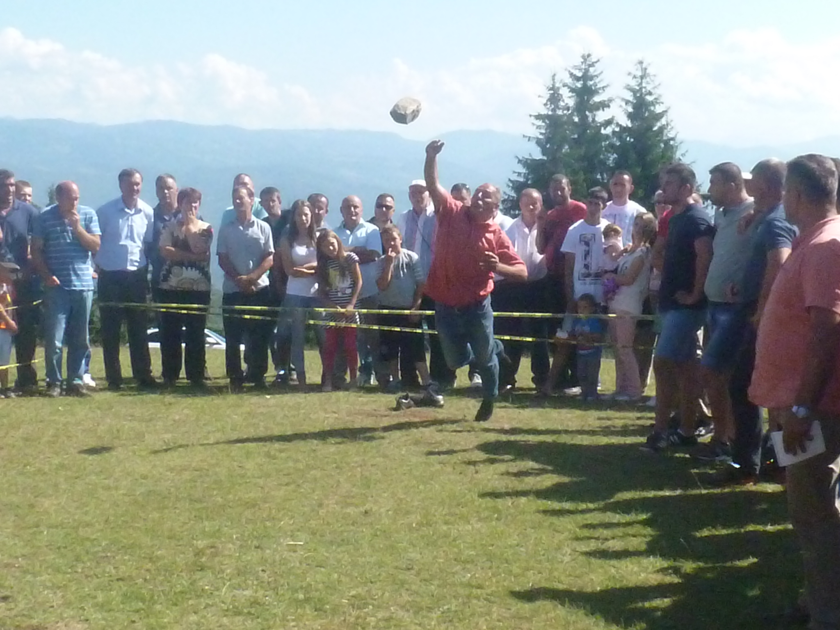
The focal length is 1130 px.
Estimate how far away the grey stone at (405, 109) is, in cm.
1054.7
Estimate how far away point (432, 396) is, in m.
10.984
